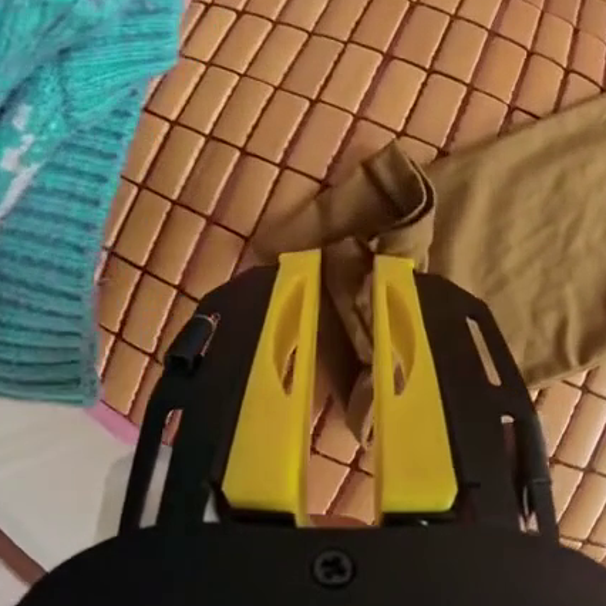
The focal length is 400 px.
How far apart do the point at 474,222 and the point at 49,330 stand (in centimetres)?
18.5

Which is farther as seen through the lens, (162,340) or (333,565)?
(162,340)

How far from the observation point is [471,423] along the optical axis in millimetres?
71

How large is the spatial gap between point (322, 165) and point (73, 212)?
0.115 meters

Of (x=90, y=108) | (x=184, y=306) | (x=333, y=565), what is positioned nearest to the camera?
(x=333, y=565)

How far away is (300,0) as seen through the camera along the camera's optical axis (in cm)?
18.7

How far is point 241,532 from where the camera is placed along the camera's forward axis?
0.055 metres

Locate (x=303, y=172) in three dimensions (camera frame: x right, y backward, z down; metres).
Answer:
(0.000, -0.188, -0.063)

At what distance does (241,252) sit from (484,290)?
0.119 meters

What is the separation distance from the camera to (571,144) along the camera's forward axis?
0.161 meters

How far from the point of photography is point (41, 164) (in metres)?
0.112

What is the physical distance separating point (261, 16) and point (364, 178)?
0.389 ft

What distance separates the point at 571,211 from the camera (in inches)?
6.43

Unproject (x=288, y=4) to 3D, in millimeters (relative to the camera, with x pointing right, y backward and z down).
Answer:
(-13, -188, -168)

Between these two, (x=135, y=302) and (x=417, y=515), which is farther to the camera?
(x=135, y=302)

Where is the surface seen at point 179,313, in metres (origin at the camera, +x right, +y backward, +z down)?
(-0.064, -0.204, 0.006)

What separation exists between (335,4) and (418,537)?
9.44 inches

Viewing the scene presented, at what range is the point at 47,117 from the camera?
0.100m

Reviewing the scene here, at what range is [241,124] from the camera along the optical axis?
0.636 ft

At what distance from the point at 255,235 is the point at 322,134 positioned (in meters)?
0.060

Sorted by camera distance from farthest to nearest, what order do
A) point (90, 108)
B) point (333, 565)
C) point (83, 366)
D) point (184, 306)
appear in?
1. point (184, 306)
2. point (83, 366)
3. point (90, 108)
4. point (333, 565)

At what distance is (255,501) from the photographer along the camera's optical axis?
0.213ft

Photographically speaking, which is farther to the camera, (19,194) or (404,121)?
(404,121)
